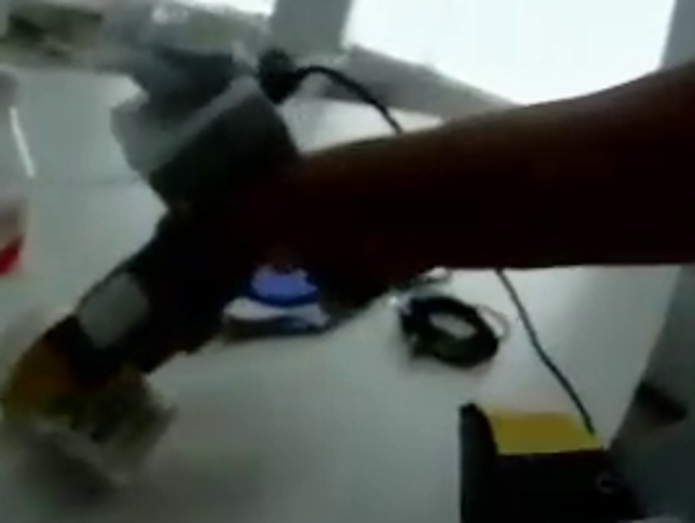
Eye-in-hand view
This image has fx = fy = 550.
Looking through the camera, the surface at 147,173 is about 0.218 m away.
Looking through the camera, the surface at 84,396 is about 0.221 m away.
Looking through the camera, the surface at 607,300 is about 0.797 m away.
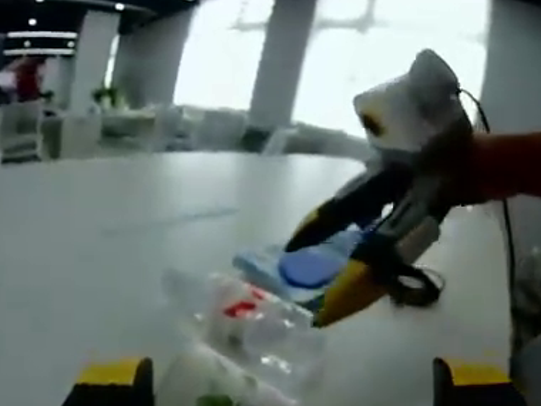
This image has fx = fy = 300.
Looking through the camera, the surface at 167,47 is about 4.373 m away.
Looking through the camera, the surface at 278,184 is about 0.940 m away.
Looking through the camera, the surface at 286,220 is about 0.639 m away.
